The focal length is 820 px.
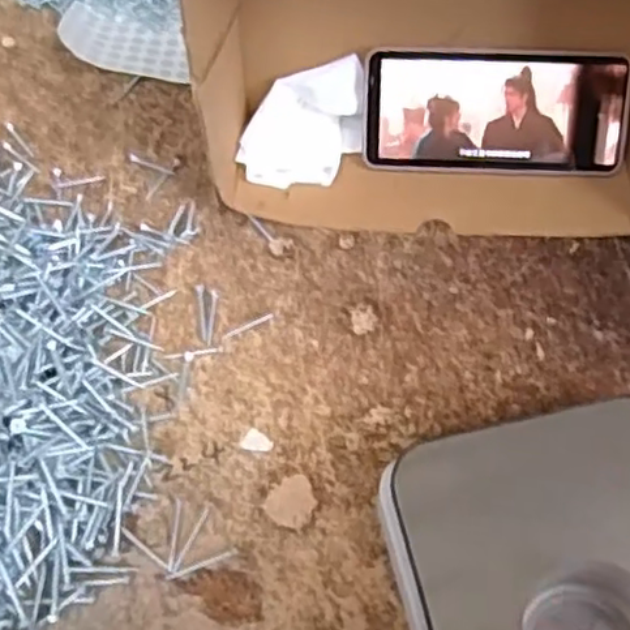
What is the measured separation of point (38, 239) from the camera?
1.602 feet

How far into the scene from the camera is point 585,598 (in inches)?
13.83

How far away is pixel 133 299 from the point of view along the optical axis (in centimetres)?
48.1

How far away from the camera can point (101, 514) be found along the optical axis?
40.9 centimetres

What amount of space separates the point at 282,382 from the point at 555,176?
0.22 m

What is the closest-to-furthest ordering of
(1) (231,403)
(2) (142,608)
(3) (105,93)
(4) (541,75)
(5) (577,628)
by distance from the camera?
(5) (577,628)
(2) (142,608)
(1) (231,403)
(4) (541,75)
(3) (105,93)

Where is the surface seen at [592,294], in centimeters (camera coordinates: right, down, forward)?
(16.3, -1.3, 48.0)

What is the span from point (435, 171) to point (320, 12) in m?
0.12

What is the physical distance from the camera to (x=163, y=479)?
1.391 ft

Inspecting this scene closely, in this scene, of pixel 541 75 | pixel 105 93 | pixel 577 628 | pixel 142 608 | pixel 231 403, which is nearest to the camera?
pixel 577 628

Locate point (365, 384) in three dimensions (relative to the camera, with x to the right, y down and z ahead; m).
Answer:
(0.028, 0.036, 0.452)

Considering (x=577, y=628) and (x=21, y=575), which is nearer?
(x=577, y=628)

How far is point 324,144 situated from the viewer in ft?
1.73

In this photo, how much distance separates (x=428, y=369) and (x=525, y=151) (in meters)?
0.16

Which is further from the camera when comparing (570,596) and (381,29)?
(381,29)

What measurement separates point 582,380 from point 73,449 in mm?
266

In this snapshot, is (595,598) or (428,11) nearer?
(595,598)

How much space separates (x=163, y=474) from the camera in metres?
0.43

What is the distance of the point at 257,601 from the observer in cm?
39.4

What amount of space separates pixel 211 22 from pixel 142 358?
0.19 meters

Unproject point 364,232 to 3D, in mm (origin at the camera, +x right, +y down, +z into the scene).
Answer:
(31, -51, 506)

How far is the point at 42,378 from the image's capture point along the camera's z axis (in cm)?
42.5

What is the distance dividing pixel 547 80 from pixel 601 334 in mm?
161
